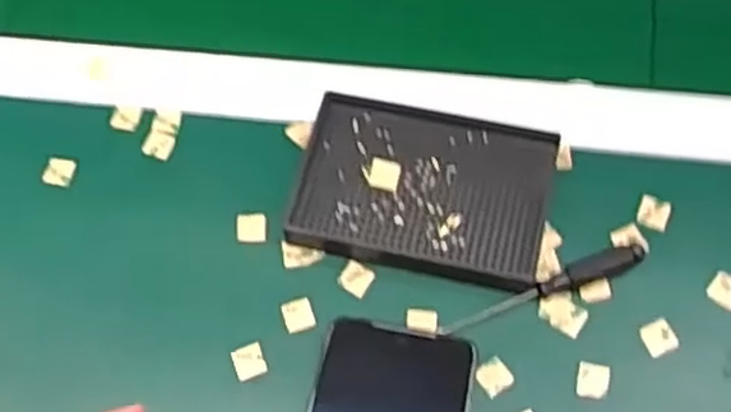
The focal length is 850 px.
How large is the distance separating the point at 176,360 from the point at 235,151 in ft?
0.415

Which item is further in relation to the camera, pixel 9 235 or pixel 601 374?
pixel 9 235

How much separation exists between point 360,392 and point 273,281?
0.264 ft

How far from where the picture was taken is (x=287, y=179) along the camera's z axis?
1.595ft

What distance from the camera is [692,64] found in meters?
1.420

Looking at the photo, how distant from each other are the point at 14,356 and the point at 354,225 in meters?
0.196

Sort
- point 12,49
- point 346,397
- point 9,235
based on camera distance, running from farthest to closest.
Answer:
point 12,49, point 9,235, point 346,397

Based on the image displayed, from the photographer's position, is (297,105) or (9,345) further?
(297,105)

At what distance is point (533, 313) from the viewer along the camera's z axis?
446mm

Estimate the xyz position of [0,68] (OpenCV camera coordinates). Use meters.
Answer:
(-0.234, -0.088, 0.546)

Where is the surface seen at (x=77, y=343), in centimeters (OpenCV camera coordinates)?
(-15.7, 7.5, 46.3)

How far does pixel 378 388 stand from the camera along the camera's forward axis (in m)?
0.426

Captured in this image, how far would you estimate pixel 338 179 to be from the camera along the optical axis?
471 mm

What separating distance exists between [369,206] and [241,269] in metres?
0.079

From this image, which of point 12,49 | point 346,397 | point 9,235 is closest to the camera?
point 346,397

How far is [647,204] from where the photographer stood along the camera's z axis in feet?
1.536

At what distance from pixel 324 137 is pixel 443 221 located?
0.084 meters

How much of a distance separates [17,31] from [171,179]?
0.187 m

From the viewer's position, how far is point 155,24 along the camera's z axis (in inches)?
23.69

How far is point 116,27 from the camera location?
0.599m

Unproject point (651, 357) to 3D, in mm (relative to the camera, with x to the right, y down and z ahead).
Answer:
(147, 78, 434)

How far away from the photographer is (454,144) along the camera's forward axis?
0.476 meters

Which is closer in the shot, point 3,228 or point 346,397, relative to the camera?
point 346,397
